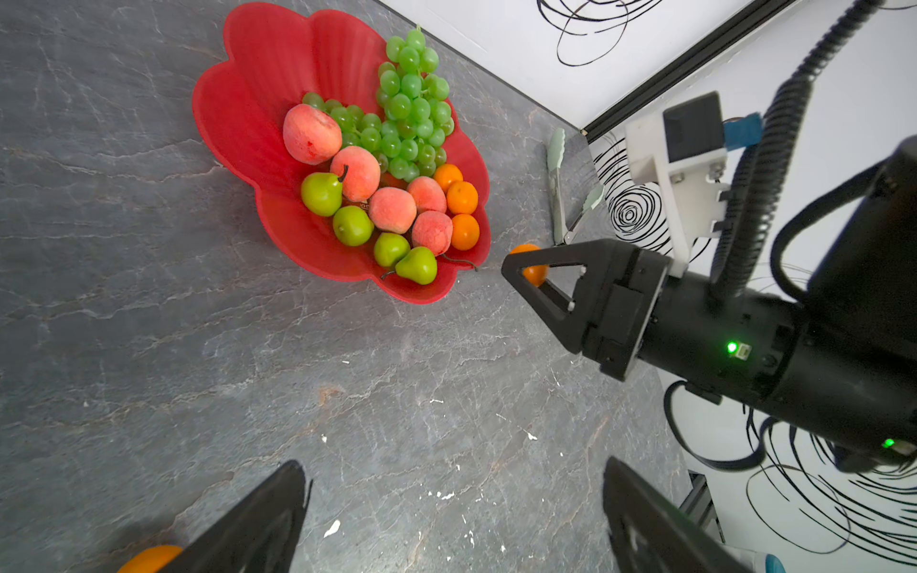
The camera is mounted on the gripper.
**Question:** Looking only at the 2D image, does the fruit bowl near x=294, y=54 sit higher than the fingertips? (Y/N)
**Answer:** Y

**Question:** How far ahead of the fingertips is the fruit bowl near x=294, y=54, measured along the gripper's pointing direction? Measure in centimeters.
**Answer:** 25.6 centimetres

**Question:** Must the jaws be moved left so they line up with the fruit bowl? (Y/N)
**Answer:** Y

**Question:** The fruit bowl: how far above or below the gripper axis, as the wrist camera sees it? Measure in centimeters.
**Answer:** up by 13.1 centimetres

